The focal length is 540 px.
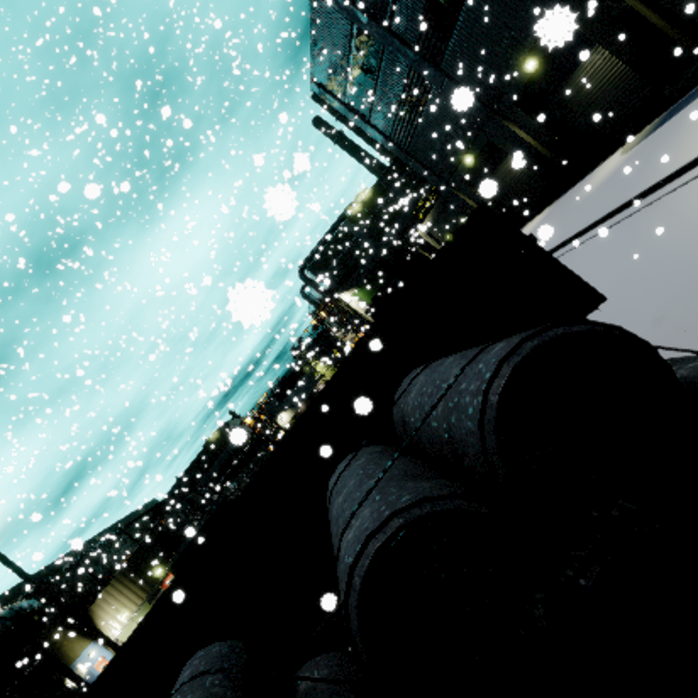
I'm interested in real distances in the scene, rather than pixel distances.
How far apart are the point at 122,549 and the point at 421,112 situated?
138 feet

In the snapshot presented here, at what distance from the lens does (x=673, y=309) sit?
8.83m

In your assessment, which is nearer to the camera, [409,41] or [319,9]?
[409,41]

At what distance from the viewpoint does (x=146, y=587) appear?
34072 mm

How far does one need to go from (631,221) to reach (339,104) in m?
22.6

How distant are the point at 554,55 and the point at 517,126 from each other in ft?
13.3

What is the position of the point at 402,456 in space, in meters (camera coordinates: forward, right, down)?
(3.54, 0.35, 0.71)

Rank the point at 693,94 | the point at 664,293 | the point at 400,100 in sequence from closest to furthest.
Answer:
the point at 664,293 → the point at 693,94 → the point at 400,100

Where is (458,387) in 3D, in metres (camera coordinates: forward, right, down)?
(2.61, 0.52, 0.19)

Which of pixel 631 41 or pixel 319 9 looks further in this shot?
pixel 319 9

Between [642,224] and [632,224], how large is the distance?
0.75 metres

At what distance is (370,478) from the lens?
300 centimetres

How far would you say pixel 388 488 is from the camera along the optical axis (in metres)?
2.54

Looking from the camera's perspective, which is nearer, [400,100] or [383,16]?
[383,16]

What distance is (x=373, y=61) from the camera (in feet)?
89.8

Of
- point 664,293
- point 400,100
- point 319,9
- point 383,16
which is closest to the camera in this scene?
point 664,293

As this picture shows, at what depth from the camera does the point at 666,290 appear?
9533mm

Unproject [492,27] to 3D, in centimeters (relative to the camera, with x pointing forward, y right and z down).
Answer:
(2066, 524, -1179)

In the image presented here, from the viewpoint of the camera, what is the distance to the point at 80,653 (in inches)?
1237

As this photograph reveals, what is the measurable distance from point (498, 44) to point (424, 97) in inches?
242

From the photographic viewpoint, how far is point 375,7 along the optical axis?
2404 centimetres

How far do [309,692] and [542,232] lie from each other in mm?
5015

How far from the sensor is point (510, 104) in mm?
23389
